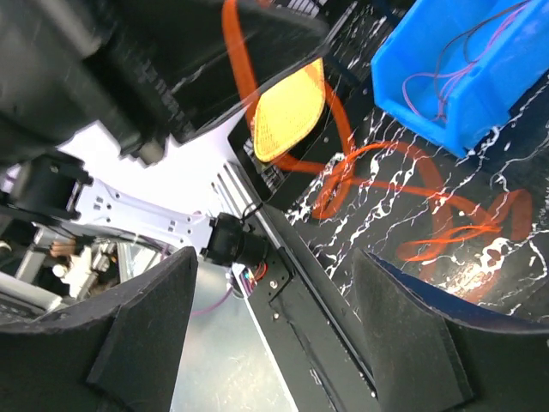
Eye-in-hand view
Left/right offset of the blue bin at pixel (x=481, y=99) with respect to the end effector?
Right 0.227 m

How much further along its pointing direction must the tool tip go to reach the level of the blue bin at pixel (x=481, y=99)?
0.247 m

